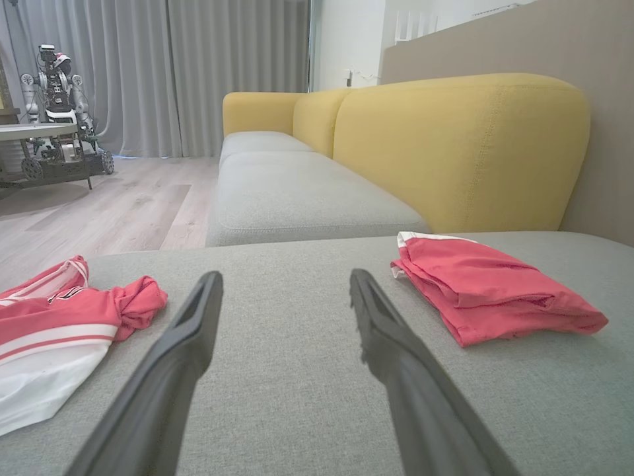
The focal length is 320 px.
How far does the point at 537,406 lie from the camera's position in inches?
11.25

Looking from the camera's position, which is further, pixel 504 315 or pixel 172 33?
pixel 172 33

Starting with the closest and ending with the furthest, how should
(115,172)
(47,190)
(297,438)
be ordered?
1. (297,438)
2. (47,190)
3. (115,172)

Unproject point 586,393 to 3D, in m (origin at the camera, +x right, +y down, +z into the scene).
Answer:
(0.246, 0.142, 0.302)

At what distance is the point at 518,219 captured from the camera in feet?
2.780

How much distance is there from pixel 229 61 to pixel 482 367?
3967 mm

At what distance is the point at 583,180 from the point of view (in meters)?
0.859

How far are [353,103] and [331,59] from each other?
5.391 ft

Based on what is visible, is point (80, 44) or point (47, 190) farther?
point (80, 44)

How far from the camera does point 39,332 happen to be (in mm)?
259

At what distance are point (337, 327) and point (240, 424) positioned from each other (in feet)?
0.467

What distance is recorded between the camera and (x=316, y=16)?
10.750 feet

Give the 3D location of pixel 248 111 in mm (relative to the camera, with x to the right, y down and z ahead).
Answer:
(-619, -1143, 2906)

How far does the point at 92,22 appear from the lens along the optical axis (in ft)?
10.051

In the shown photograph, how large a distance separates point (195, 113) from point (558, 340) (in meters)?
3.960

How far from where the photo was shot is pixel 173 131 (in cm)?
361.1

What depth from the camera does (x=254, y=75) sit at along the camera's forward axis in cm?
362.6

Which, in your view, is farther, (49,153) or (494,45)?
(49,153)

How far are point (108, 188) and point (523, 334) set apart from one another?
2.684 m

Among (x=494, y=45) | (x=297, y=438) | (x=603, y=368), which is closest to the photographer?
(x=297, y=438)

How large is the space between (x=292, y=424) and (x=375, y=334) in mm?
208

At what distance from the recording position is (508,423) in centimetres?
27.0

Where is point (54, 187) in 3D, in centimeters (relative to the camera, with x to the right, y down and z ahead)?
(-199.6, -39.2, 224.8)
